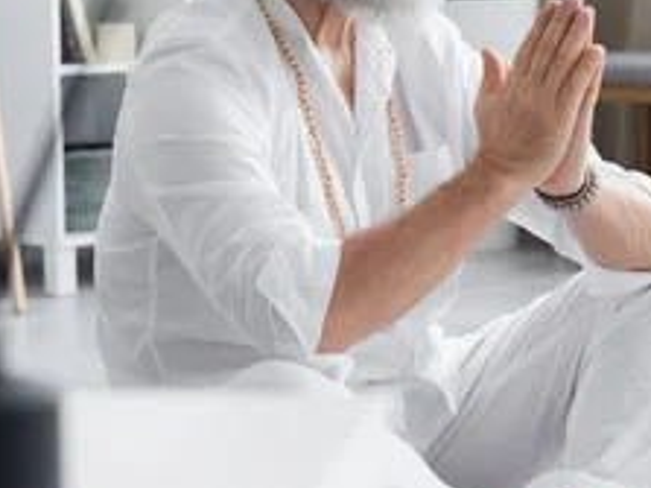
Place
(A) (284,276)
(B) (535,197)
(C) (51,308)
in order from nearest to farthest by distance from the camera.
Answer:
1. (A) (284,276)
2. (B) (535,197)
3. (C) (51,308)

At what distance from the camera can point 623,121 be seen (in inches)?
223

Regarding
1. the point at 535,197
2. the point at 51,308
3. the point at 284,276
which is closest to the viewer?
the point at 284,276

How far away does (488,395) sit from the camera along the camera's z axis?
2608 mm

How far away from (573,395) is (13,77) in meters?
2.77

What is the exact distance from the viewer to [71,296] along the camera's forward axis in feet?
16.2

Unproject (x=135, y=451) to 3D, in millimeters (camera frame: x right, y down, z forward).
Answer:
(-99, 108, 1312)

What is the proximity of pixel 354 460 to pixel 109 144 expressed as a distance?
3.98 m

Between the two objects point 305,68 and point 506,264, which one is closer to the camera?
point 305,68

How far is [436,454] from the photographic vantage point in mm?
2635

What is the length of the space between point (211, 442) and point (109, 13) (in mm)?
3942

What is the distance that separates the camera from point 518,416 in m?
2.59

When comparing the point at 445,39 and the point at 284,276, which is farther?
the point at 445,39

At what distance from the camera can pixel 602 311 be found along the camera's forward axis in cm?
252

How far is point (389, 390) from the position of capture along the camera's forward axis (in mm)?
2573

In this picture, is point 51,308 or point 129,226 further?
point 51,308

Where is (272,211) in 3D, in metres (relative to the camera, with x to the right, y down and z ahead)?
(-0.05, -0.03, 2.16)

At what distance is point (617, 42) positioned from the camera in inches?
226

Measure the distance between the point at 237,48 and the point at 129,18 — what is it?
2.88m

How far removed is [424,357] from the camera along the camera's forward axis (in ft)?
8.48

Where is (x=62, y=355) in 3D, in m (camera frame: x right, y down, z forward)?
(-0.44, 0.19, 4.23)

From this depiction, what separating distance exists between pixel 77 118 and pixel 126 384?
2761 mm

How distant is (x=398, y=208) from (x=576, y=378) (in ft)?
0.85
